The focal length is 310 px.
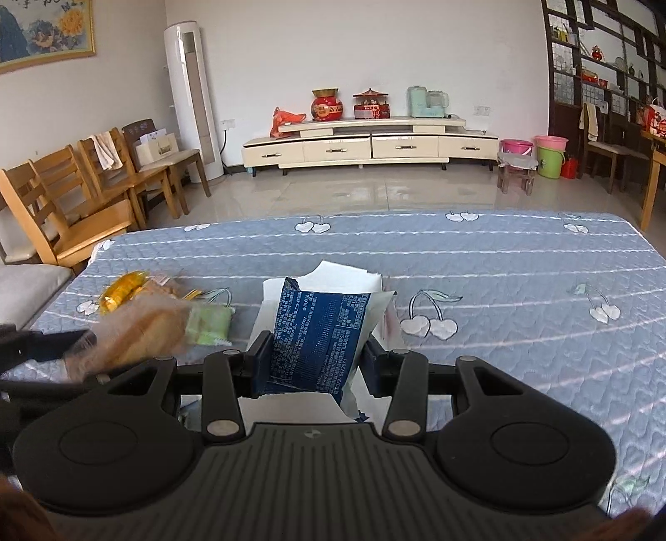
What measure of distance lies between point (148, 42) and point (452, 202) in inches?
115.32

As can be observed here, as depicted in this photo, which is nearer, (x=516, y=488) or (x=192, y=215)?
(x=516, y=488)

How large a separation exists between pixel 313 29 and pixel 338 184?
4.304 feet

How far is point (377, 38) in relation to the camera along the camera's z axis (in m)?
1.873

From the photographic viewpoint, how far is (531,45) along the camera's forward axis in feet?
5.194

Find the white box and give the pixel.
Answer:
(354, 277)

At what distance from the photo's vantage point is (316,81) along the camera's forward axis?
2146 millimetres

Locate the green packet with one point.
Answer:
(208,325)

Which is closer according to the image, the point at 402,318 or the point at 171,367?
the point at 171,367

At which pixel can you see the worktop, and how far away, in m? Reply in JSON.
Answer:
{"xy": [500, 266], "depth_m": 0.287}

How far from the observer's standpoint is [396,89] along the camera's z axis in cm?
207.9

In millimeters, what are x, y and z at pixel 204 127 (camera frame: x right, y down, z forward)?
(-1027, -1291, 2431)

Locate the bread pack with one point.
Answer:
[142,333]

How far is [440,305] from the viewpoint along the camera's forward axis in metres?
0.257

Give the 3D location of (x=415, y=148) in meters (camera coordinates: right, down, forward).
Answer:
(0.702, -0.930, 2.125)

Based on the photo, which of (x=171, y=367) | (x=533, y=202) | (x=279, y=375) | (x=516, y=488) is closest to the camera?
(x=516, y=488)

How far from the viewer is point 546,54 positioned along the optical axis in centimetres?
157.9

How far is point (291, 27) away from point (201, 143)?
1279 mm

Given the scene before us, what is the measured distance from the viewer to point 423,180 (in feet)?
6.834

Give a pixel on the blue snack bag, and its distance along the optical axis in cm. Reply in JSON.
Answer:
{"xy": [321, 337], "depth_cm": 11.9}

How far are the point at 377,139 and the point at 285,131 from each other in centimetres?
75.5

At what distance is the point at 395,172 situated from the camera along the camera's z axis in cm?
229.5
